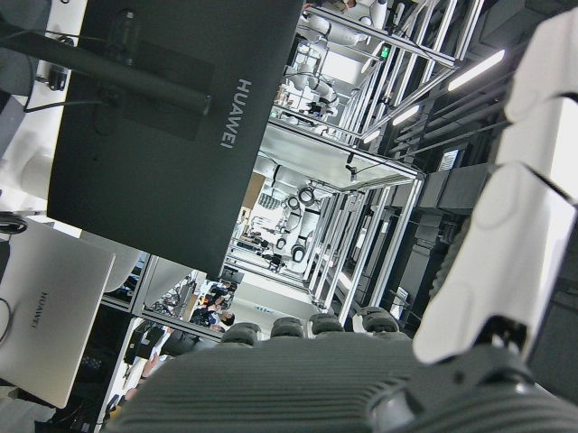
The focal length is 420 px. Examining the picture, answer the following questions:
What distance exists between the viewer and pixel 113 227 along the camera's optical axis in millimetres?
695

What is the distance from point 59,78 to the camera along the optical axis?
769 mm

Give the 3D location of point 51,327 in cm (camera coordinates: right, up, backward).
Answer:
(-45.2, -20.4, -79.1)

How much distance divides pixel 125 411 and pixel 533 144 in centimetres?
10.0

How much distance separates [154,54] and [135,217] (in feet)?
0.848

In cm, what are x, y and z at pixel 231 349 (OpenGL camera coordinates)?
(-1.4, -3.1, -10.1)

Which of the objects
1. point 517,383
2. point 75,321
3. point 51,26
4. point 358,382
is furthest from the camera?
point 75,321

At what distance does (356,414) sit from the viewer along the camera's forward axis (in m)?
0.082

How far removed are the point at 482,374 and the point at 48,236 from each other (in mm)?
884

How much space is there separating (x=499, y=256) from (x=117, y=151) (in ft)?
2.222

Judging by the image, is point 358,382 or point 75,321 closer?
point 358,382

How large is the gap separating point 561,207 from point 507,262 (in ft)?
0.052

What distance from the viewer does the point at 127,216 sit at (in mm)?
687

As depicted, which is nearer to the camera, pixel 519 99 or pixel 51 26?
pixel 519 99

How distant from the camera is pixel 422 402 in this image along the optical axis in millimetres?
76

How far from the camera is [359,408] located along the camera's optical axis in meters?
0.082

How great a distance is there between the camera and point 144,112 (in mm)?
651

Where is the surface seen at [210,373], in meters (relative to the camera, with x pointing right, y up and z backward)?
(-0.018, -0.034, -0.092)

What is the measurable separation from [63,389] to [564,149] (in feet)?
2.961

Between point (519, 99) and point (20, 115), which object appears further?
point (20, 115)

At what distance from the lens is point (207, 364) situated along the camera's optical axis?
0.095 m

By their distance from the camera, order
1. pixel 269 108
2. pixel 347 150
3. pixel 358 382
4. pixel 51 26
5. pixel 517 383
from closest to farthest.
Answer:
pixel 517 383 < pixel 358 382 < pixel 269 108 < pixel 51 26 < pixel 347 150

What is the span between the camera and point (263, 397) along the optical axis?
86mm
